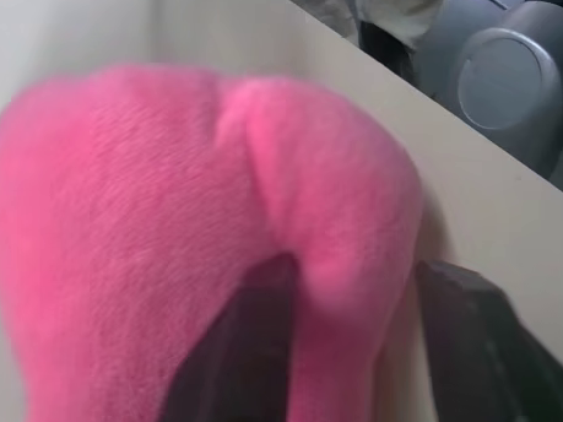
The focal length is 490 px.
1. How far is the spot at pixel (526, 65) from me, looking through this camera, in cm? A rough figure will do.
The spot at pixel (526, 65) sits about 30 cm away.
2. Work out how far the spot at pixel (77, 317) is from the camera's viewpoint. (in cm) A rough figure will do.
That's 9 cm.
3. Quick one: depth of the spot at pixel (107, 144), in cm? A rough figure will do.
9 cm or so.
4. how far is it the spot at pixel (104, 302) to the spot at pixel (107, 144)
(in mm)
Roughly 30 mm.
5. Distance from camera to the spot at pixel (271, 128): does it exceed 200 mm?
no
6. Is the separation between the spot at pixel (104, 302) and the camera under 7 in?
yes
